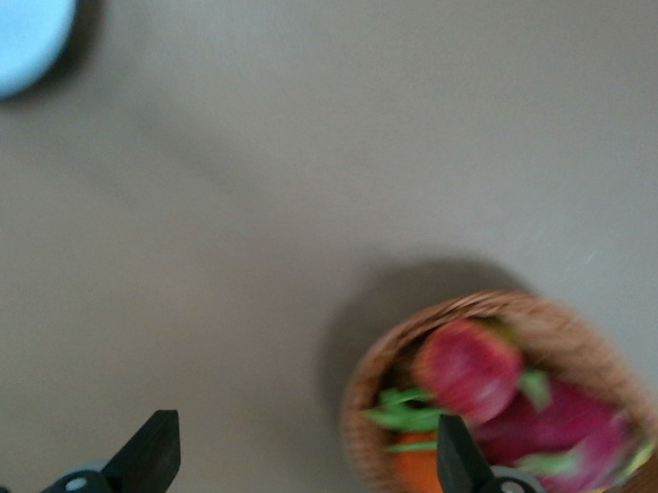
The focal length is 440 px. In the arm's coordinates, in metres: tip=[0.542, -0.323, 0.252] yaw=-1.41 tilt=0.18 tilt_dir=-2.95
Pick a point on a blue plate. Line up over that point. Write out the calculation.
Blue plate: pixel (19, 33)
Going straight down, the gripper lands at: (323, 267)
Error right in the image ≈ -0.235 m
Error up in the image ≈ 0.201 m
Image right, in the arm's axes = (cos(yaw), sin(yaw)) = (cos(-1.41), sin(-1.41)) = (0.160, -0.987)
Image up, in the arm's axes = (-sin(yaw), cos(yaw)) = (0.987, 0.160)
Move = error right × image right + error up × image up = -0.235 × (0.160, -0.987) + 0.201 × (0.987, 0.160) = (0.161, 0.264) m
Target = tip + move = (0.542, -0.323) + (0.161, 0.264) = (0.703, -0.059) m
Distance to move = √(0.161² + 0.264²) = 0.309 m
Lined up before moving (within 0.02 m)? 0.309 ≥ 0.02, so no
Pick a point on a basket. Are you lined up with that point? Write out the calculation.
Basket: pixel (563, 345)
Going straight down, the gripper lands at: (323, 267)
Error right in the image ≈ 0.201 m
Error up in the image ≈ -0.057 m
Image right, in the arm's axes = (cos(yaw), sin(yaw)) = (cos(-1.41), sin(-1.41)) = (0.160, -0.987)
Image up, in the arm's axes = (-sin(yaw), cos(yaw)) = (0.987, 0.160)
Move = error right × image right + error up × image up = 0.201 × (0.160, -0.987) + (-0.057) × (0.987, 0.160) = (-0.024, -0.208) m
Target = tip + move = (0.542, -0.323) + (-0.024, -0.208) = (0.518, -0.531) m
Distance to move = √((-0.024)² + (-0.208)²) = 0.209 m
Lined up (within 0.02 m)? 0.209 ≥ 0.02, so no
